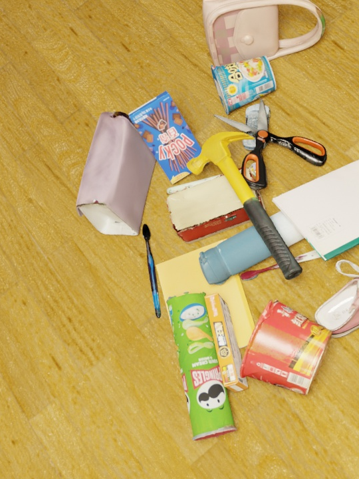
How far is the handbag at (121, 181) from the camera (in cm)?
115.1
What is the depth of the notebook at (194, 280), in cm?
108.6
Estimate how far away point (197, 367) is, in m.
0.969
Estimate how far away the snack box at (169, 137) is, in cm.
115.5
